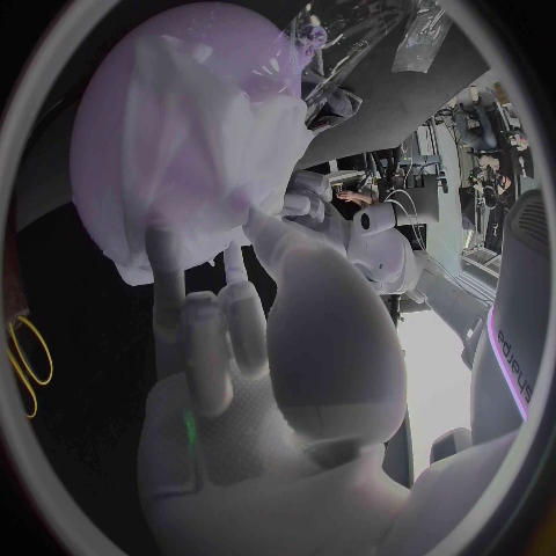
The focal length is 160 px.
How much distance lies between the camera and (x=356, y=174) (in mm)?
1168

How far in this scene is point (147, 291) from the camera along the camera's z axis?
1.459ft

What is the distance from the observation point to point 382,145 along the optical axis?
0.373 m

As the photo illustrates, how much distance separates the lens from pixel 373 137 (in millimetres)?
318

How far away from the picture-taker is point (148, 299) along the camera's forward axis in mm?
448

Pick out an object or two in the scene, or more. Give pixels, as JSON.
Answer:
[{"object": "mask", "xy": [238, 139]}]
